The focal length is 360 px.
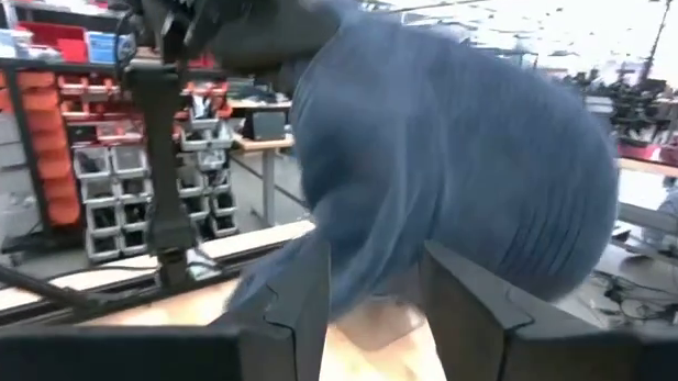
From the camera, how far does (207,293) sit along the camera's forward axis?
67.8cm

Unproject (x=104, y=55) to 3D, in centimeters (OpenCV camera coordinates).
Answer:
(-119.5, -68.9, 180.0)

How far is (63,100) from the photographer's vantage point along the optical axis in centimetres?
183.1

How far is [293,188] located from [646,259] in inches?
120.25

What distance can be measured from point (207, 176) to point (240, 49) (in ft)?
7.20

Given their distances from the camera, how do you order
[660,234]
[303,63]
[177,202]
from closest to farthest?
[303,63]
[177,202]
[660,234]

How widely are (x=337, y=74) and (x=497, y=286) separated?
0.380 ft

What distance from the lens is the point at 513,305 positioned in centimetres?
6.5

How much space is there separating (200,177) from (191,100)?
469 mm

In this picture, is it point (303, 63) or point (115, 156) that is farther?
point (115, 156)

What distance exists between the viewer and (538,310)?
0.207 ft

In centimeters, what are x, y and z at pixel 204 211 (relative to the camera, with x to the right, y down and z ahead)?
(-86.9, 13.6, 229.6)

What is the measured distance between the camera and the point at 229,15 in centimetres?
18.7

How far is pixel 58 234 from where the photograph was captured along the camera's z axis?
225.6 cm

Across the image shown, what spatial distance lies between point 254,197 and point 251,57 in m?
3.30

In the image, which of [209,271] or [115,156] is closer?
[209,271]

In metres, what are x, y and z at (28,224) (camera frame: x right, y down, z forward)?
(-1.973, 0.216, 2.222)

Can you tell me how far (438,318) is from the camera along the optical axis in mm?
87

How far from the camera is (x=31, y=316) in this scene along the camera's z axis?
56.4 cm

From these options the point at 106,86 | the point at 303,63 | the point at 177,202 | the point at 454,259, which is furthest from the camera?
the point at 106,86

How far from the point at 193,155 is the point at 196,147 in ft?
0.20

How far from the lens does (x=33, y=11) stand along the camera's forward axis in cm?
315.9

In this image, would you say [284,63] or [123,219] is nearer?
[284,63]
